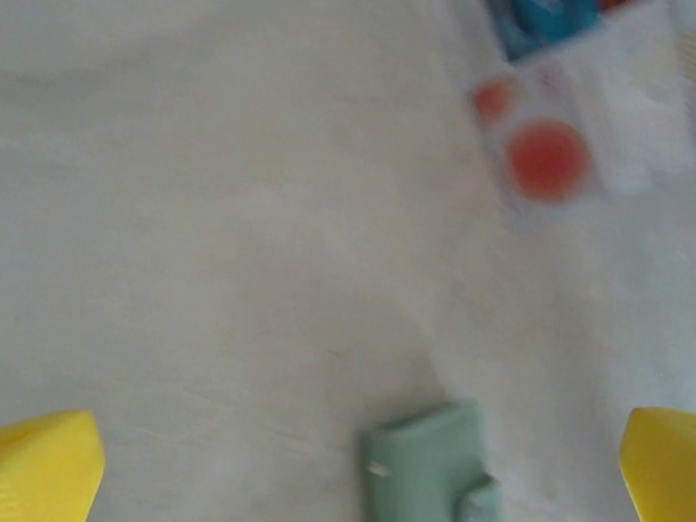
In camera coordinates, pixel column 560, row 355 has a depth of 36.5 cm.
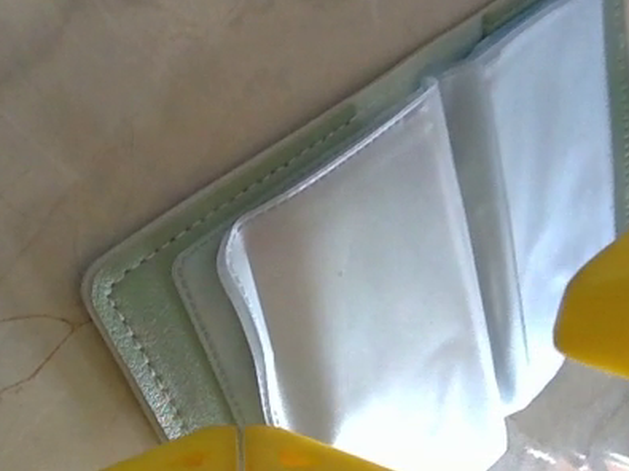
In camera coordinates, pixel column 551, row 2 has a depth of 15.5 cm.
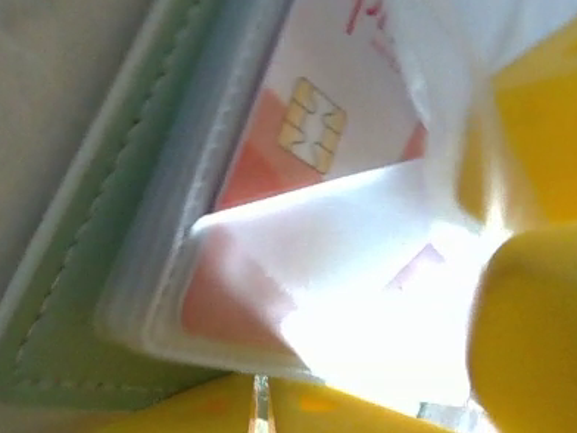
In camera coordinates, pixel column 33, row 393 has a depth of 7.0 cm.
